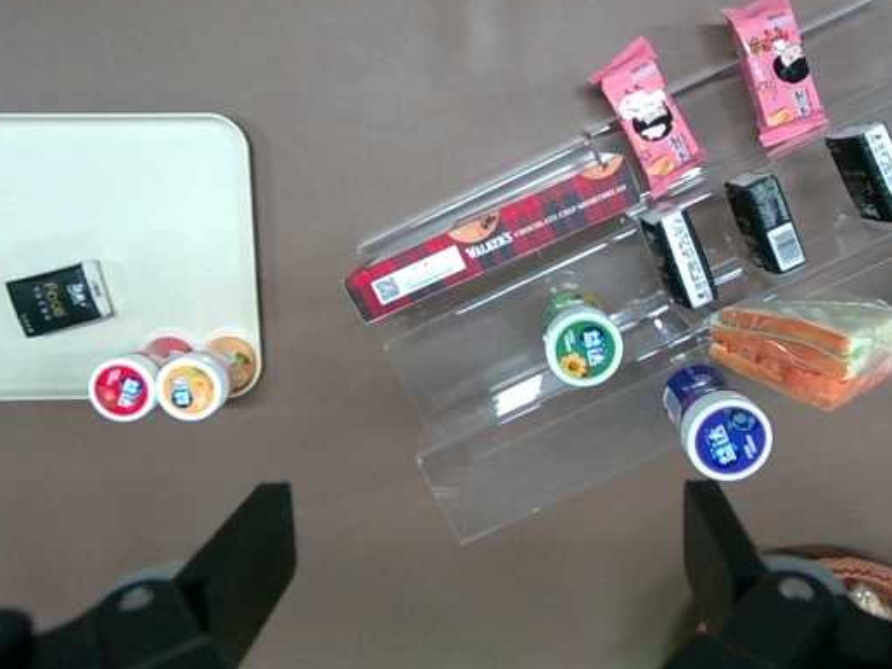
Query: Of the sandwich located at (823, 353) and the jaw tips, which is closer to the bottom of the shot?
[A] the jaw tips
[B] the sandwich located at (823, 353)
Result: A
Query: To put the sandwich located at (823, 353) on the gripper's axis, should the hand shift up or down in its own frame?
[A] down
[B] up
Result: A
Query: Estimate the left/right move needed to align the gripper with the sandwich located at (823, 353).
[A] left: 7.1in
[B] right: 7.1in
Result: B
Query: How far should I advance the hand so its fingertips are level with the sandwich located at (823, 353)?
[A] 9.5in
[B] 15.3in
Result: A
